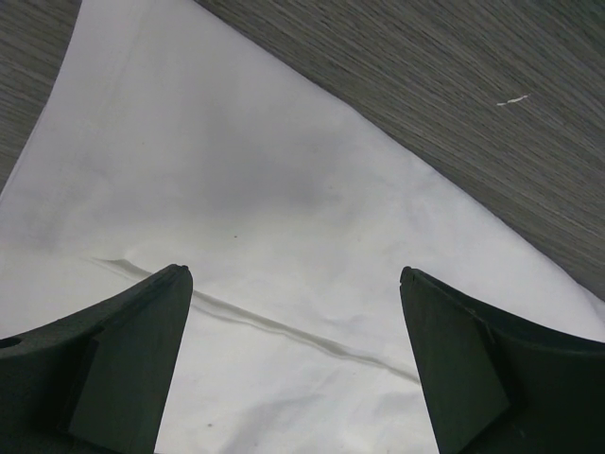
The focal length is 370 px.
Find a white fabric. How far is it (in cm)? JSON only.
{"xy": [246, 180], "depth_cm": 19.7}
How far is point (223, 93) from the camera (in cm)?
18.0
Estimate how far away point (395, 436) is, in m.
0.298
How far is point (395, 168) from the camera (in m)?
0.217
